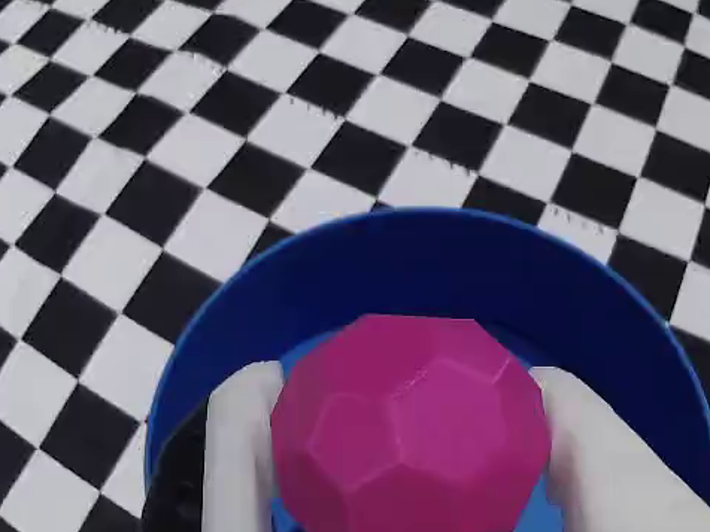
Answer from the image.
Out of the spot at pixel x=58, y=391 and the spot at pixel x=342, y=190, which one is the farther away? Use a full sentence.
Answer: Between the spot at pixel x=342, y=190 and the spot at pixel x=58, y=391, the one that lies farther from the camera is the spot at pixel x=342, y=190.
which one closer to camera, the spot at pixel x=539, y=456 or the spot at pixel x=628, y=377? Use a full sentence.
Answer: Between the spot at pixel x=628, y=377 and the spot at pixel x=539, y=456, the nearer to the camera turns out to be the spot at pixel x=539, y=456.
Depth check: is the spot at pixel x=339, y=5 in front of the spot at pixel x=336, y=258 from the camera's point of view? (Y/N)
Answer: N
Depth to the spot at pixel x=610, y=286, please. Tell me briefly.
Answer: The spot at pixel x=610, y=286 sits 0.150 metres from the camera.
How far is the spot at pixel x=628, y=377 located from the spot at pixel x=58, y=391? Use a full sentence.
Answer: The distance separating the spot at pixel x=628, y=377 and the spot at pixel x=58, y=391 is roughly 0.128 metres.
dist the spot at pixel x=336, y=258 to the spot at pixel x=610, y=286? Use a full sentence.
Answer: The segment joining the spot at pixel x=336, y=258 and the spot at pixel x=610, y=286 has a length of 0.054 metres.
